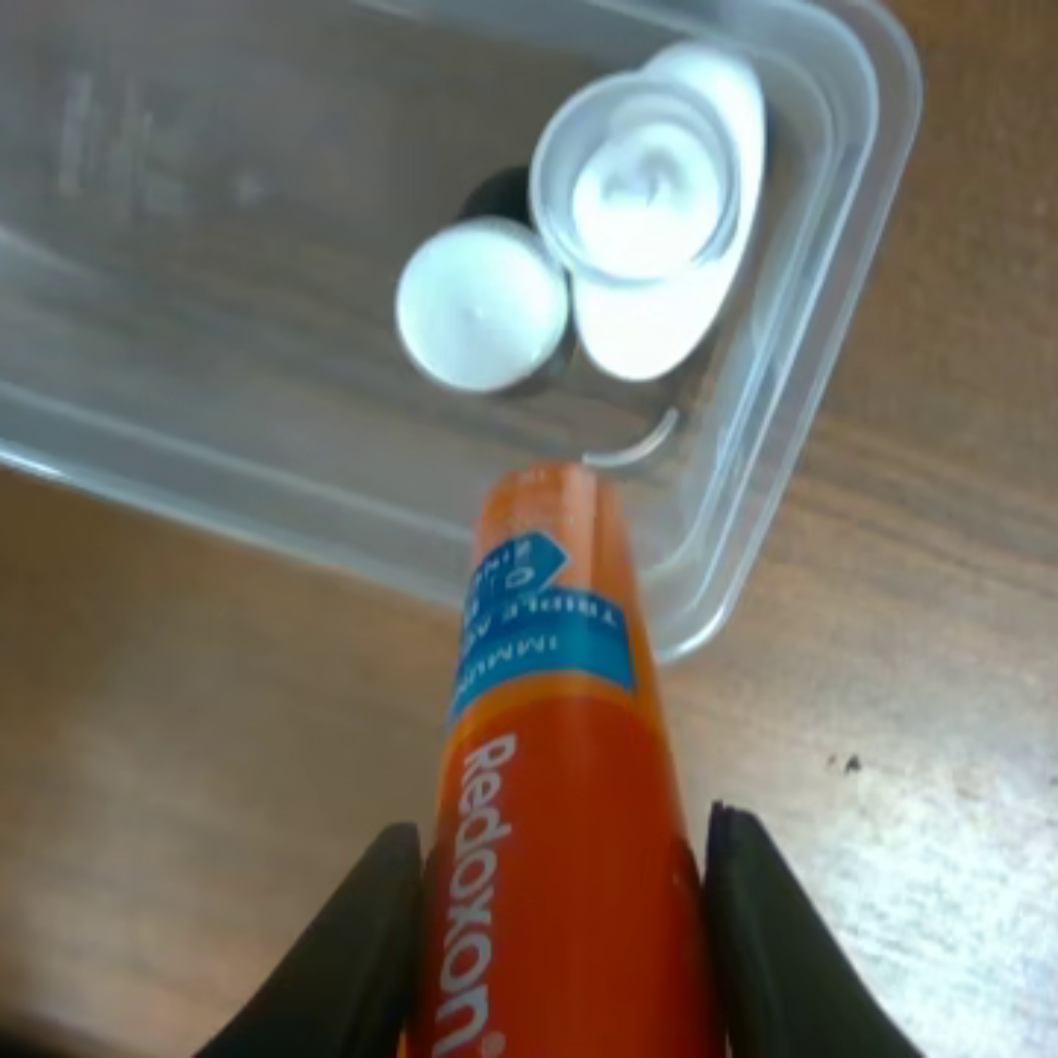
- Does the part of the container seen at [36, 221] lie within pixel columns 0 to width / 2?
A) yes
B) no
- A) yes
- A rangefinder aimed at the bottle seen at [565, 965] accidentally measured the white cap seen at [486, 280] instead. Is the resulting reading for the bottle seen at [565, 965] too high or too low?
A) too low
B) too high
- B) too high
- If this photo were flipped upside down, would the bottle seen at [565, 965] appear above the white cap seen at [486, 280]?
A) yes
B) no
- A) yes
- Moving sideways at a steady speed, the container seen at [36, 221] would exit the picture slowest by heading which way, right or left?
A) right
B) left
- A) right
